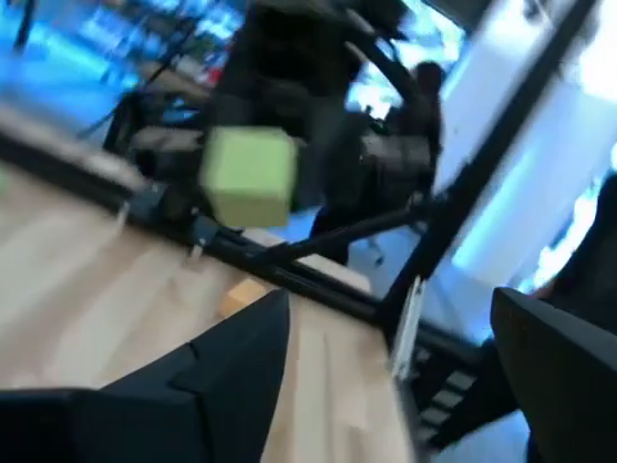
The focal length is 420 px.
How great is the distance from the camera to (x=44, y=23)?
147.51 inches

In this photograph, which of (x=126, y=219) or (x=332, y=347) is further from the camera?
(x=126, y=219)

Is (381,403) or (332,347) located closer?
(381,403)

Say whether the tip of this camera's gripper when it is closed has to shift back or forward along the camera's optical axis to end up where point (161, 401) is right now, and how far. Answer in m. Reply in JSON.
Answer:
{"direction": "back", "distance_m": 0.056}

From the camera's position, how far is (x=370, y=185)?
252 millimetres

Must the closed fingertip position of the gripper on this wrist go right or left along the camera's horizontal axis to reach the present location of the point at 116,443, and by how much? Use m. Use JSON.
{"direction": "left", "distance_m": 0.041}

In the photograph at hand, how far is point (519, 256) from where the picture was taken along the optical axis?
435.7cm

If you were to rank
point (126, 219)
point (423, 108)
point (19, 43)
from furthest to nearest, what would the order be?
point (19, 43), point (126, 219), point (423, 108)

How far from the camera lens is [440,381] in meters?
0.69

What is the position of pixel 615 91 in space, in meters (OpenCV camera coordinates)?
(2.919, -1.334, 3.665)

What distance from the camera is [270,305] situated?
9.5cm

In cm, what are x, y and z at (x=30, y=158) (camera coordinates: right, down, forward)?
(-40.1, -10.5, 64.6)

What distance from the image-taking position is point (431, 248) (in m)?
0.62

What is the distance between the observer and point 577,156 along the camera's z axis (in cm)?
398.5

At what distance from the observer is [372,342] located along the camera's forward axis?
24.53 inches

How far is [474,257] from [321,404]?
179.70 inches

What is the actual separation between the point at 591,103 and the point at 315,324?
456.2cm

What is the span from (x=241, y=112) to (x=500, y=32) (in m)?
4.45

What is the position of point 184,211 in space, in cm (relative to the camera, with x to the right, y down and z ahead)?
(-17.5, -2.8, 61.7)

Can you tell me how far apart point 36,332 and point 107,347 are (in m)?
0.06

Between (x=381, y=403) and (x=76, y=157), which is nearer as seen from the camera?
(x=381, y=403)

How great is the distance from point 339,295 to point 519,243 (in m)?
4.31

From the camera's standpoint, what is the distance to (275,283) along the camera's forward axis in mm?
646

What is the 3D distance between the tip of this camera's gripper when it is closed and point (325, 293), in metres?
0.56

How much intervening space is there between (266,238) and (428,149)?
0.57m

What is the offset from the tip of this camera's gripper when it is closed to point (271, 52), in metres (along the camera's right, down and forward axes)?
(-0.042, -0.121, 0.131)

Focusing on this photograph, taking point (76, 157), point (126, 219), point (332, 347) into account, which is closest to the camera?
point (332, 347)
